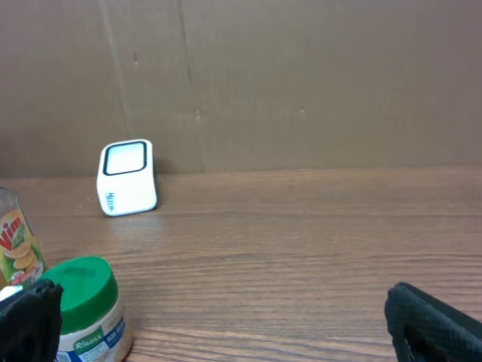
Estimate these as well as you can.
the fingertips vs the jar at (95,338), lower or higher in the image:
Higher.
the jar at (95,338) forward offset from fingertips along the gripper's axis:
10.9 cm.
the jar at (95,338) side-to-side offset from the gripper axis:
Left: 10.9 cm.
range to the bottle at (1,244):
32.4 cm.
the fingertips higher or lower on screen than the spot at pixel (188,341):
Higher.
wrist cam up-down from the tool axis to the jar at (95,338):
Down: 15.1 cm.
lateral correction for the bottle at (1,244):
Left.
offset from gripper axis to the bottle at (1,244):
Left: 23.3 cm, down: 12.3 cm.
